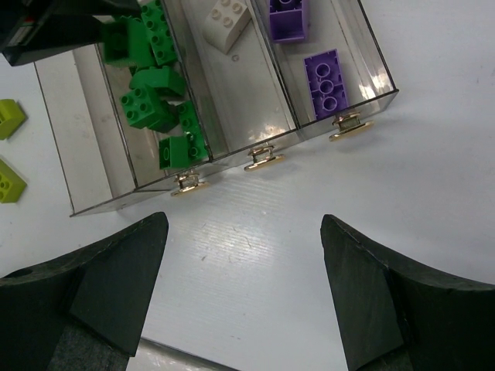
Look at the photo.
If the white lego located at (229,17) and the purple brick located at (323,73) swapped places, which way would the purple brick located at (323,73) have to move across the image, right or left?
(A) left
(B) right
A
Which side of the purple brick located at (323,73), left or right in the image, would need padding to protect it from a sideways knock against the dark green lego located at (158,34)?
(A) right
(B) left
B
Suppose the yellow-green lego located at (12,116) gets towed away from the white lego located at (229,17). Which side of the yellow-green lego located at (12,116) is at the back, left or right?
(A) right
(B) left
A
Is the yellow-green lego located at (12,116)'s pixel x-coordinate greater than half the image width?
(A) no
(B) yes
A
